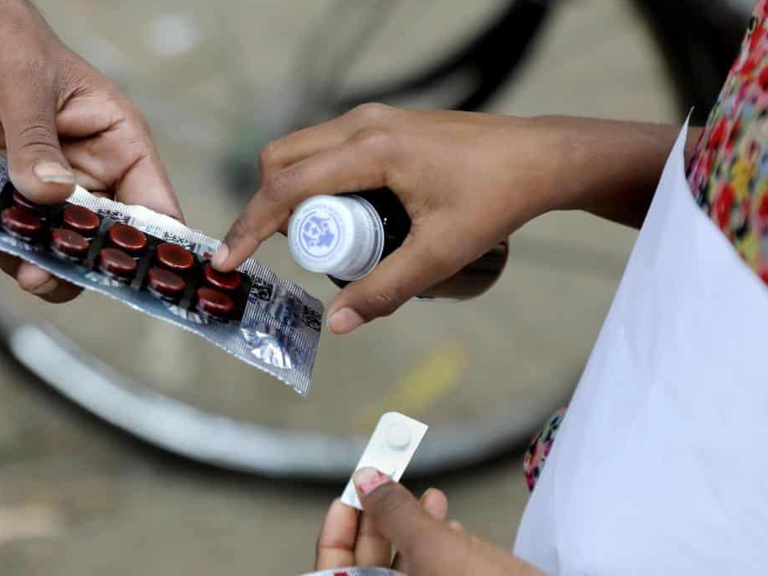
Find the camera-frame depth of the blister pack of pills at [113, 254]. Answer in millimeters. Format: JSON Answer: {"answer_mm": 486}
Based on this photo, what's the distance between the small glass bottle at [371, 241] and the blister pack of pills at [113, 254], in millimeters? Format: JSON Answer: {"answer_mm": 85}
